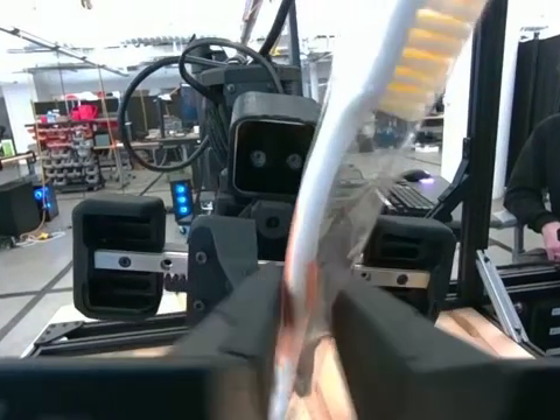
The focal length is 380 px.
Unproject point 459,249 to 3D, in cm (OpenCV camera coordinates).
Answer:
(31.1, 6.8, 66.4)

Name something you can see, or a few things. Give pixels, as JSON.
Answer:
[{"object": "clear wrapper", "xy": [330, 200]}]

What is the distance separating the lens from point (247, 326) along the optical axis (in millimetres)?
69

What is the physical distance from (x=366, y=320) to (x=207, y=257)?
0.119 meters

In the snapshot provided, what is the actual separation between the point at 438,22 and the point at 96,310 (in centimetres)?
19.3

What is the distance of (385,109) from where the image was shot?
0.085 meters

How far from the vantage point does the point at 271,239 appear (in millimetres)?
211

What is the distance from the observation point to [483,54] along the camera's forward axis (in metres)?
0.536

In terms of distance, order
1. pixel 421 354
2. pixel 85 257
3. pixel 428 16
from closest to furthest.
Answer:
pixel 421 354
pixel 428 16
pixel 85 257

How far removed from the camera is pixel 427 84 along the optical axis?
86 mm

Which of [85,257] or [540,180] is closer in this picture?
[85,257]

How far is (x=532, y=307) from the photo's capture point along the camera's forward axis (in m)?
0.678

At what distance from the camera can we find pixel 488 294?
65.8 cm

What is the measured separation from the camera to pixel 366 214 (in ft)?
0.318

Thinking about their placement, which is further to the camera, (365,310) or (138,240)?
(138,240)

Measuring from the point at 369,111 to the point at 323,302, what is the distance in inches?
1.98

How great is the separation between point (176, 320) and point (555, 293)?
2.201 ft

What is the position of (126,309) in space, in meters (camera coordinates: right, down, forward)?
(-0.082, 0.053, 0.197)
